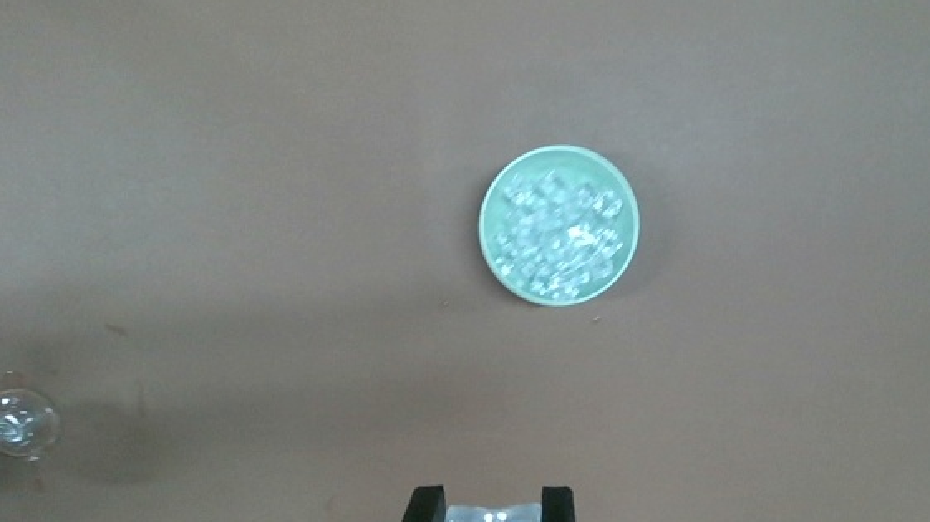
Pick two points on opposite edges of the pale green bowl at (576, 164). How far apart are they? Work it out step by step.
Real span ~ 13.7 cm
Edges: (479, 226), (639, 226)
Span in pixels = 639 - 479 = 160 px
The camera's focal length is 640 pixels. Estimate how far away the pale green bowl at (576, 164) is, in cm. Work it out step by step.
Depth = focal length * real span / span in pixels = 640 * 13.7 / 160 = 54.8 cm
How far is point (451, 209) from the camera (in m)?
0.59
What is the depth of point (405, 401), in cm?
61.1
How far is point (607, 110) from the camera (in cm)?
58.3
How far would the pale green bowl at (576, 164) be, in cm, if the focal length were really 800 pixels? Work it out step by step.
Depth = focal length * real span / span in pixels = 800 * 13.7 / 160 = 68.5 cm
